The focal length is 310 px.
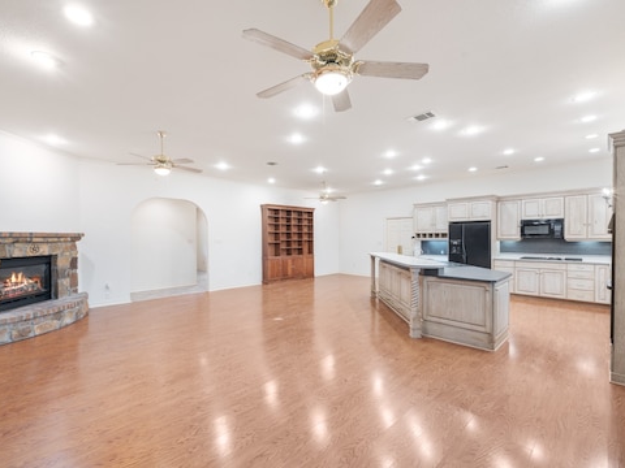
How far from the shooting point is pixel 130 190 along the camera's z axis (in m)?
6.44

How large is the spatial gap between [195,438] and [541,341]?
169 inches

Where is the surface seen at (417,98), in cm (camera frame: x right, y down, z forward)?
(117, -153, 355)

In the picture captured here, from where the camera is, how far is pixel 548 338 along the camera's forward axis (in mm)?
4277

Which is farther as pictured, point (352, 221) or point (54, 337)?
point (352, 221)

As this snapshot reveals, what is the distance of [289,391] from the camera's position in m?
2.76

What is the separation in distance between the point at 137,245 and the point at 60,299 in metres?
2.91

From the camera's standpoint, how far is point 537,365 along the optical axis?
3.37m

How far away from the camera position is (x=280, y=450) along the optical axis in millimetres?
1993

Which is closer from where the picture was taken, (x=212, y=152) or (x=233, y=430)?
(x=233, y=430)

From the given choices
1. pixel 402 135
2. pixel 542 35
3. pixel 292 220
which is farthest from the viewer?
pixel 292 220

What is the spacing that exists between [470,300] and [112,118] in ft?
16.8

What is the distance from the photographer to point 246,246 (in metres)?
8.74

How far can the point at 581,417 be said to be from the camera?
2.43 meters

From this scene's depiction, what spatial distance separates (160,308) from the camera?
5.86 metres

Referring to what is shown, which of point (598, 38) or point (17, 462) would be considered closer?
point (17, 462)

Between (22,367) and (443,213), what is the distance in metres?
8.69

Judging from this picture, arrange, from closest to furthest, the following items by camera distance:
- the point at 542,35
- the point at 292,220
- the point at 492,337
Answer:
the point at 542,35 → the point at 492,337 → the point at 292,220

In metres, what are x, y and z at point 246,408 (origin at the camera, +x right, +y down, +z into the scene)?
(-0.54, 1.42, 2.47)

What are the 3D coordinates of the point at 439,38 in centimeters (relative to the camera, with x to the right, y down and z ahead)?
(100, -155, 251)

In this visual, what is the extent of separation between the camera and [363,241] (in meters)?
10.8

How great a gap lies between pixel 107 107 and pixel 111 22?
1713 millimetres

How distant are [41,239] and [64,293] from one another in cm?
104
